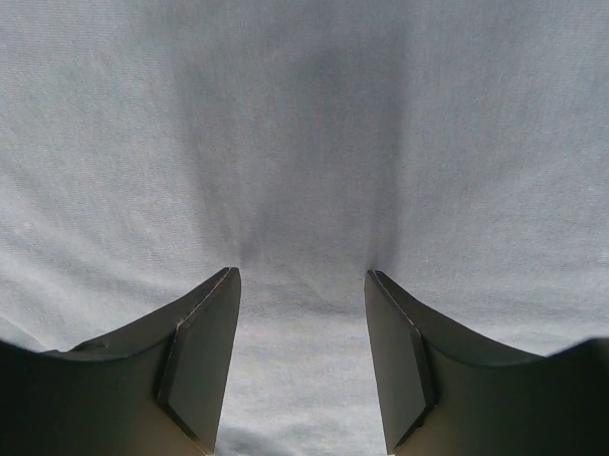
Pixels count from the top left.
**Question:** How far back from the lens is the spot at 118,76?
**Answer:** 12.8 centimeters.

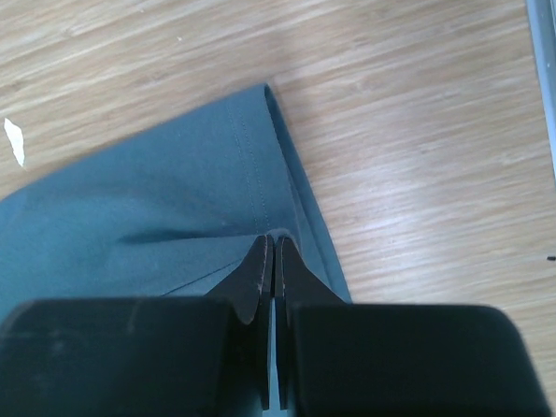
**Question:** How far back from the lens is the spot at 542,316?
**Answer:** 20.8 centimeters.

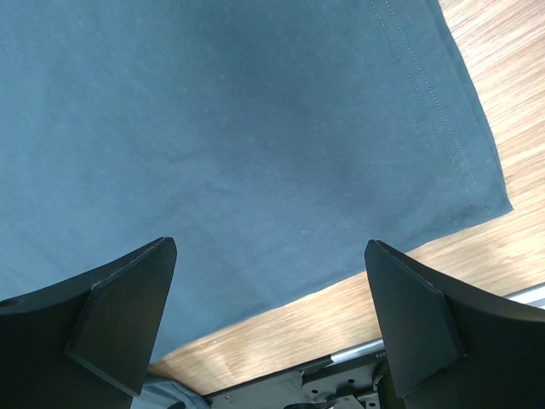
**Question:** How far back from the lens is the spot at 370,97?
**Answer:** 19.2 centimeters.

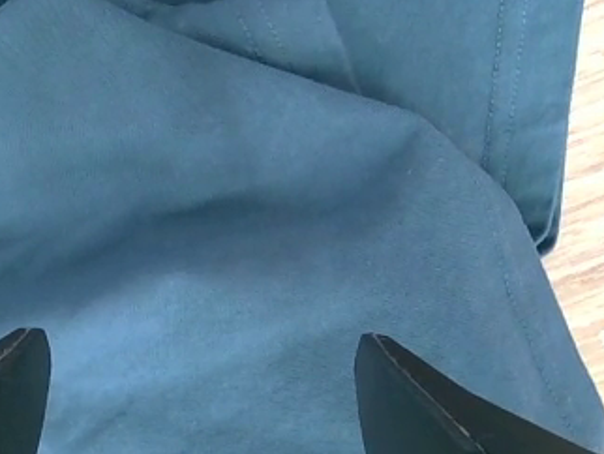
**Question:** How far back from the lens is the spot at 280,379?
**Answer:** 20.1 centimeters.

